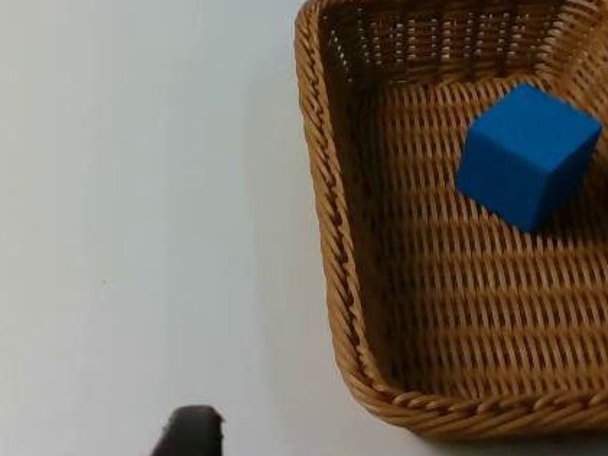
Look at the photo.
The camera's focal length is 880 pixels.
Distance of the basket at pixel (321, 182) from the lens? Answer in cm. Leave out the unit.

44.9

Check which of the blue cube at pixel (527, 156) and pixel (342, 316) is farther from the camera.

blue cube at pixel (527, 156)

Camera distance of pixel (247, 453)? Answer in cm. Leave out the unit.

42.4

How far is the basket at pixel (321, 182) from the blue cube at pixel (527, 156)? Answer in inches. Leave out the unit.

4.2

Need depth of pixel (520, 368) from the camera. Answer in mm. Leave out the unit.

445

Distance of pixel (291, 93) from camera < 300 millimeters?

no

